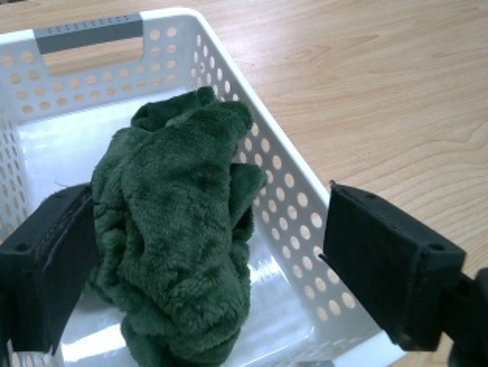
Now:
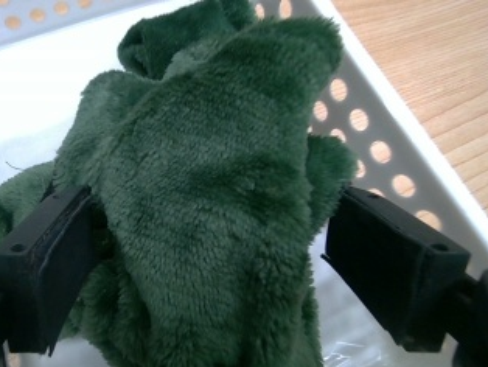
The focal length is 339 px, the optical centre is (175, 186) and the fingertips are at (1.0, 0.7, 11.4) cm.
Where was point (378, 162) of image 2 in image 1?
[288, 186]
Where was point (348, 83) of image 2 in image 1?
[270, 141]
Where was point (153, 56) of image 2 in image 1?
[154, 123]
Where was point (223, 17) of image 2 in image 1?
[198, 103]
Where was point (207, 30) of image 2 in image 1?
[188, 109]
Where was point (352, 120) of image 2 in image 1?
[273, 162]
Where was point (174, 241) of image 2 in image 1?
[159, 200]
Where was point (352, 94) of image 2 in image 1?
[272, 147]
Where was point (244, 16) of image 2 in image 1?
[211, 102]
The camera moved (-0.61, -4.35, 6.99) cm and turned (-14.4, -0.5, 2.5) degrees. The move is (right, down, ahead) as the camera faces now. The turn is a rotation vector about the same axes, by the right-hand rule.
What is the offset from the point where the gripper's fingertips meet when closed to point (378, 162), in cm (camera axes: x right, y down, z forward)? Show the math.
Match in image 1: (288, 186)
Lens distortion: small
Corrected for the turn = (288, 186) rotated by (14.4, 0.5, -2.5) degrees = (293, 94)
Parallax in x = 293 - 378 = -85 px
Pixels from centre = 293 - 175 = 118 px
Depth = (focal length * move right - pixels from centre * move ahead) / parallax = (339 * (-0.61) - 118 * 6.99) / (-85) = (-206.79 - 824.82) / (-85) = -1031.61 / (-85) = 12.1 cm
Right of the camera = (x - centre x) * depth / focal length = (378 - 175) * 12.1 / 339 = 7.2 cm
Down from the camera = (y - centre y) * depth / focal length = (162 - 186) * 12.1 / 339 = -0.9 cm
Offset = (right, down, depth) - fingertips = (7.2, -0.9, 12.1) - (1.0, 0.7, 11.4) = (6.2, -1.6, 0.7) cm
Is that point where the fingertips would close? no
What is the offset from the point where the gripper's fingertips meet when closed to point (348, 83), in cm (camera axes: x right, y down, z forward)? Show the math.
Match in image 1: (270, 141)
Lens distortion: small
Corrected for the turn = (270, 141) rotated by (14.4, 0.5, -2.5) degrees = (276, 44)
Parallax in x = 276 - 348 = -72 px
Pixels from centre = 276 - 175 = 101 px
Depth = (focal length * move right - pixels from centre * move ahead) / parallax = (339 * (-0.61) - 101 * 6.99) / (-72) = (-206.79 - 705.99) / (-72) = -912.78 / (-72) = 12.7 cm
Right of the camera = (x - centre x) * depth / focal length = (348 - 175) * 12.7 / 339 = 6.5 cm
Down from the camera = (y - centre y) * depth / focal length = (83 - 186) * 12.7 / 339 = -3.9 cm
Offset = (right, down, depth) - fingertips = (6.5, -3.9, 12.7) - (1.0, 0.7, 11.4) = (5.5, -4.6, 1.3) cm
Is that point where the fingertips would close? no
